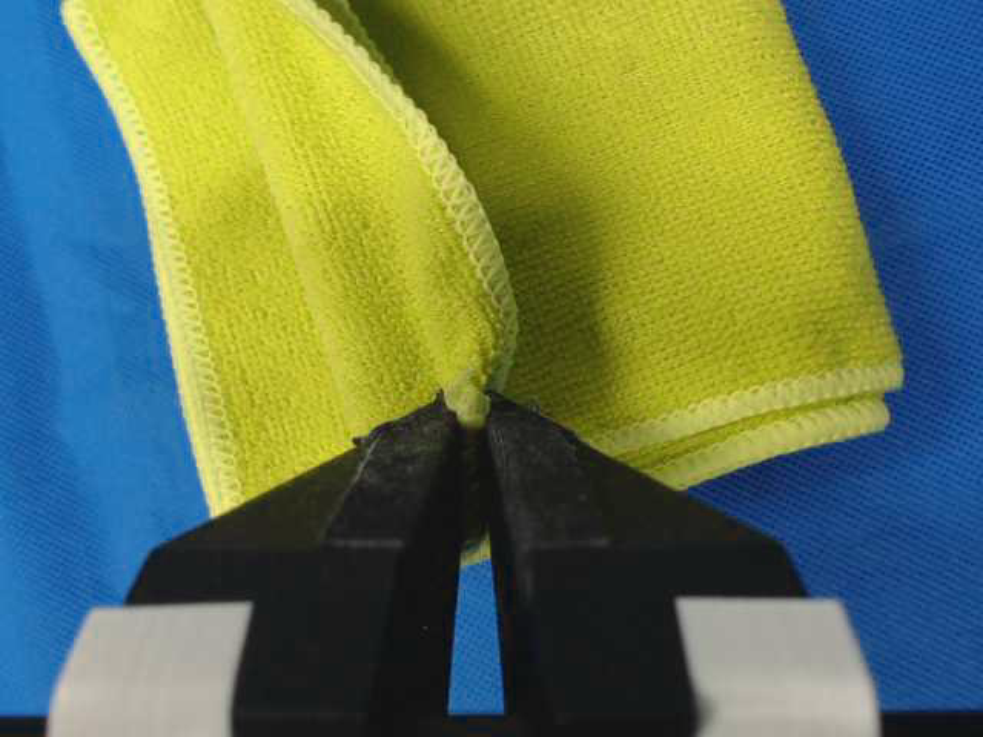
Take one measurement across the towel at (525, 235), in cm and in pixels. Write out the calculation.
Physical size ≈ 13.1 cm
Edge pixels: (154, 255), (857, 218)
Size in the image = sqrt((857 - 154)^2 + (255 - 218)^2) = 704 px
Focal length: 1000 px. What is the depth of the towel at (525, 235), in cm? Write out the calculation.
Distance from the camera = focal length * physical size / size in the image = 1000 * 13.1 / 704 = 18.6 cm
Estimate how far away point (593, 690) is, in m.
0.08
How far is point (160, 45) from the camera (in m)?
0.20
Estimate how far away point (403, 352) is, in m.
0.17
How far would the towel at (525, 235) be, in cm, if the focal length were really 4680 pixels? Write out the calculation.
Distance from the camera = focal length * physical size / size in the image = 4680 * 13.1 / 704 = 87.1 cm
